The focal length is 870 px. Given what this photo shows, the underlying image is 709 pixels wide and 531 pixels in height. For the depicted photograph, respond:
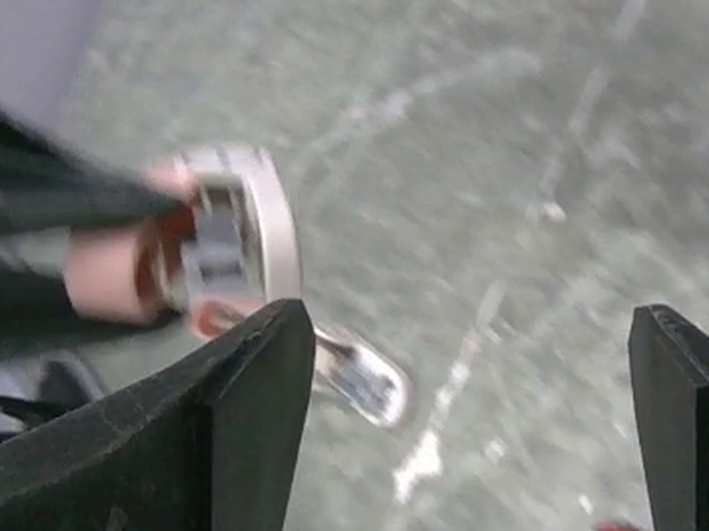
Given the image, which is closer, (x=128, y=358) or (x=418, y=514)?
(x=418, y=514)

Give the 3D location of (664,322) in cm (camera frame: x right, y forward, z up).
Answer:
(4.6, 12.3, -0.9)

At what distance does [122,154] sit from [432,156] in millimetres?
319

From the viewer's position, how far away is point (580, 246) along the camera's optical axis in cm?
34.6

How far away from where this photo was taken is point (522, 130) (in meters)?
0.38

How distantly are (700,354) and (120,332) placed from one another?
14.6cm

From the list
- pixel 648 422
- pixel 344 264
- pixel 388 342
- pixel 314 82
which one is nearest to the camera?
pixel 648 422

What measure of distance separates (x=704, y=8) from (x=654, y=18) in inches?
0.88

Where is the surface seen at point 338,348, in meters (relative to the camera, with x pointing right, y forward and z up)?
(-0.006, 0.436, -0.040)

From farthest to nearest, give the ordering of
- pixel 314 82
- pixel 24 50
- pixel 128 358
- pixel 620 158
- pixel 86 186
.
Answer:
1. pixel 24 50
2. pixel 128 358
3. pixel 314 82
4. pixel 620 158
5. pixel 86 186

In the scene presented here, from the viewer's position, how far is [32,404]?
0.59m

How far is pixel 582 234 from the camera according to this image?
346 millimetres

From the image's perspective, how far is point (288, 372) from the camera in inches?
5.45

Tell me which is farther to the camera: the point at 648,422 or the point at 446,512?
the point at 446,512

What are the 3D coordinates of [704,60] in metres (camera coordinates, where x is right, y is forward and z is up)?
(0.135, 0.314, 0.079)

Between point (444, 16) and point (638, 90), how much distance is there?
0.420 feet

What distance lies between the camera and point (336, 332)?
447 millimetres

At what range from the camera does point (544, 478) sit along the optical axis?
343 millimetres

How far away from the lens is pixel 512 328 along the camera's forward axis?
36.7 centimetres

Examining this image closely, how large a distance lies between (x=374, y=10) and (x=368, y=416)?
21.6 cm

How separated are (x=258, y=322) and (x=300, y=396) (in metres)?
0.02

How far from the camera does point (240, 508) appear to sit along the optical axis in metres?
0.12

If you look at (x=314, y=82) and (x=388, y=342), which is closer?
(x=388, y=342)
